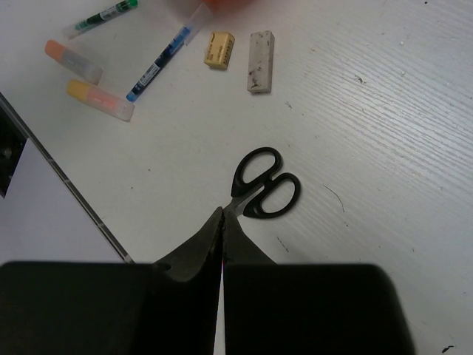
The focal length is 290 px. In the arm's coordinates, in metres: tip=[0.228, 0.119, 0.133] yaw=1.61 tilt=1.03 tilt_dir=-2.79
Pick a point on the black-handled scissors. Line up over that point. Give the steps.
Black-handled scissors: pixel (261, 183)
Spot straight below the gripper: (292, 209)
Gap right in the picture ≈ -0.027 m
Gap up in the picture ≈ 0.023 m
Picture right, in the arm's axes = (cos(yaw), sin(yaw)) = (cos(1.61), sin(1.61)) = (-0.039, 0.999)
Picture up, in the arm's axes = (-sin(yaw), cos(yaw)) = (-0.999, -0.039)
Move = gap right × picture right + gap up × picture up = -0.027 × (-0.039, 0.999) + 0.023 × (-0.999, -0.039) = (-0.022, -0.028) m
Target = tip + move = (0.228, 0.119) + (-0.022, -0.028) = (0.206, 0.091) m
Length of the move = √((-0.022)² + (-0.028)²) = 0.036 m
Lined up before moving (within 0.02 m)? 0.036 ≥ 0.02, so no
